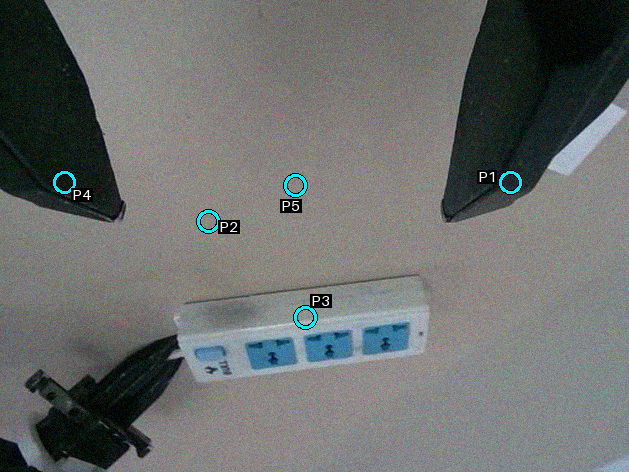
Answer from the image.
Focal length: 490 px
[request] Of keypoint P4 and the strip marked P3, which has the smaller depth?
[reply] Keypoint P4.
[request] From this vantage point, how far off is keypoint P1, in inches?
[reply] 2.9 inches.
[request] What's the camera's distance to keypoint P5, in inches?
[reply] 11.3 inches.
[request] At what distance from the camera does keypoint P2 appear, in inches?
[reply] 11.9 inches.
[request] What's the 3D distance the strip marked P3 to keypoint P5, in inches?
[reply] 3.7 inches.
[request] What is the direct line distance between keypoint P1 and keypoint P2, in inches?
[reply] 9.7 inches.
